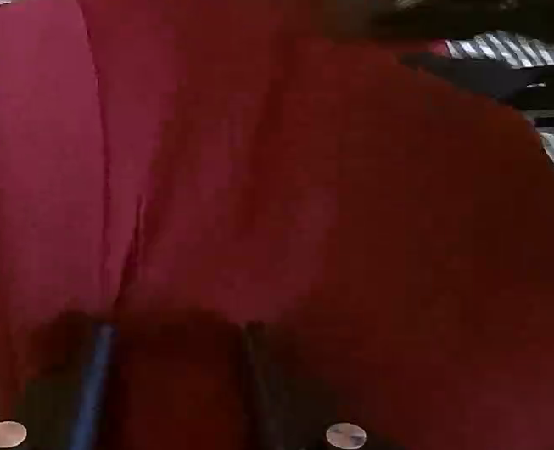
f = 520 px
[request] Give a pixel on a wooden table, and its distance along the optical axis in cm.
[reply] Wooden table not visible
